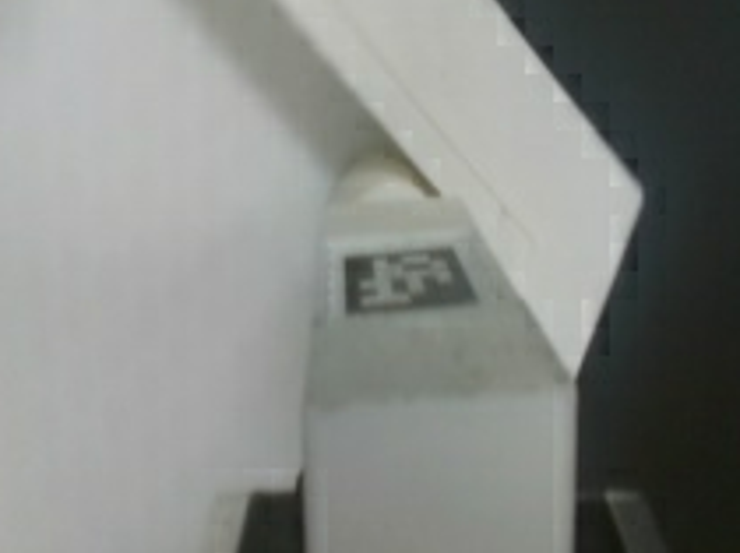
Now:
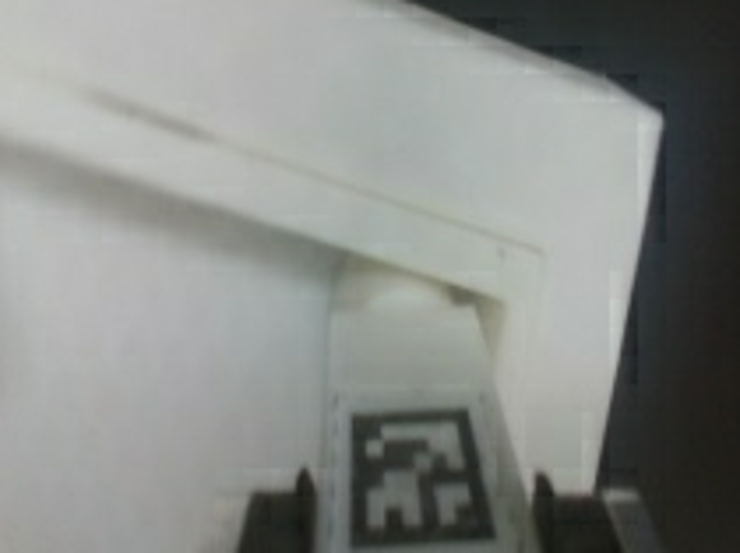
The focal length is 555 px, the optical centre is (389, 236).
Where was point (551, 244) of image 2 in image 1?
[541, 246]
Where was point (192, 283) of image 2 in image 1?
[212, 89]
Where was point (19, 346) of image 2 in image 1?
[31, 27]
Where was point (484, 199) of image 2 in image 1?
[498, 168]
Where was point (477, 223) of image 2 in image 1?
[488, 185]
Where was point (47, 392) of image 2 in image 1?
[45, 91]
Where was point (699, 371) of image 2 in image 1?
[615, 476]
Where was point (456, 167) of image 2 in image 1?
[483, 124]
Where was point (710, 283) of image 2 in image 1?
[637, 404]
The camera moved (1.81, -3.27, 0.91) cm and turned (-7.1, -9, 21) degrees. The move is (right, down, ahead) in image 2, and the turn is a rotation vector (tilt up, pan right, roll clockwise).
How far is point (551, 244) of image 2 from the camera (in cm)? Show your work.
Match in image 1: (541, 246)
Lens distortion: small
Without the rotation = (541, 246) rotated by (7.1, 9, -21) degrees = (620, 101)
Parallax in y = 101 - 244 = -143 px
Pixels from centre = 101 - 236 = -135 px
Depth = (focal length * move down - pixels from centre * move ahead) / parallax = (555 * (-3.27) - (-135) * 0.91) / (-143) = (-1814.85 - (-122.85)) / (-143) = -1692 / (-143) = 11.8 cm
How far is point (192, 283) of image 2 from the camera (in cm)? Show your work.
Match in image 1: (212, 89)
Lens distortion: small, but non-square pixels can throw off triangulation
Depth by eye ~ 14.1 cm
